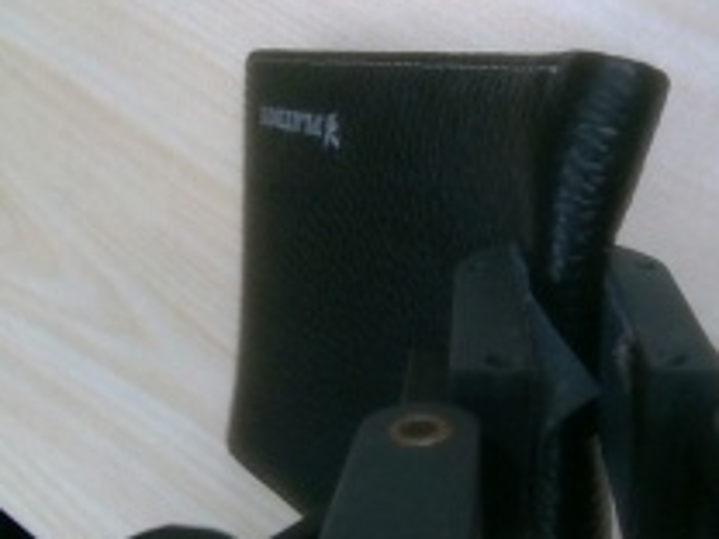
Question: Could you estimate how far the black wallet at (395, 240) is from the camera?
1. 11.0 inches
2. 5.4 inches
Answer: 2

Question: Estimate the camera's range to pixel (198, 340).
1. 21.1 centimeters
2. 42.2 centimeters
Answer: 1

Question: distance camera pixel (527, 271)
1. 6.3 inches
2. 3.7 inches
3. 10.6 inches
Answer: 2

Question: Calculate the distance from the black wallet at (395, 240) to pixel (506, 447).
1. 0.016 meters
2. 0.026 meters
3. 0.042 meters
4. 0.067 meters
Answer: 4

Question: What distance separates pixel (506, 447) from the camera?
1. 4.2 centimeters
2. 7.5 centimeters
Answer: 2

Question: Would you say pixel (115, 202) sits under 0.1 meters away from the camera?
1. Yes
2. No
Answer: 2

